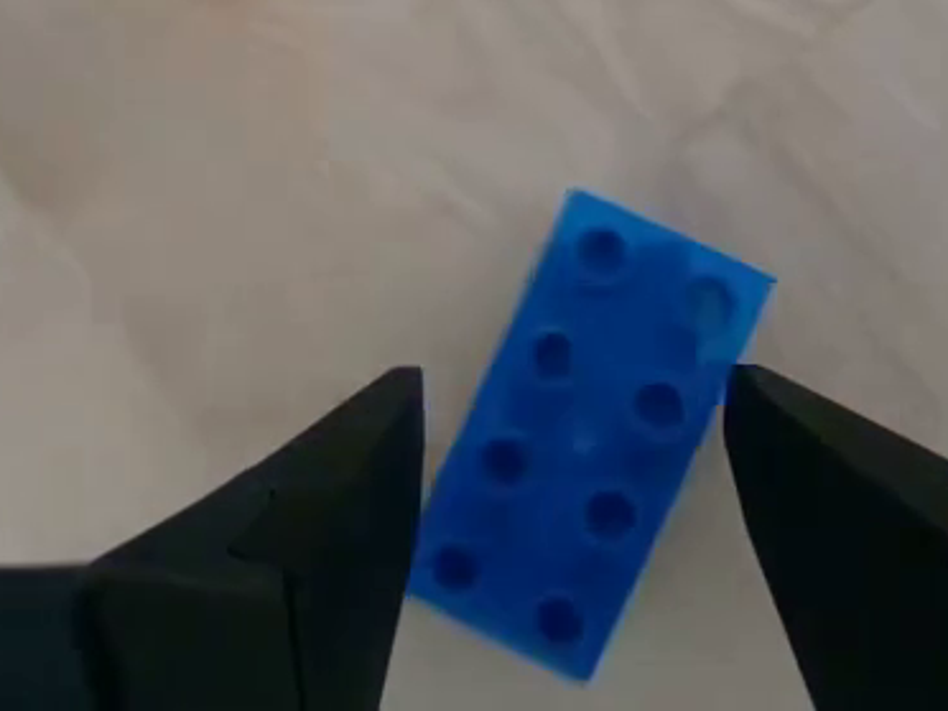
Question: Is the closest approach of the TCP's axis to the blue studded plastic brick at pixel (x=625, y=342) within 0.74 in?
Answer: yes

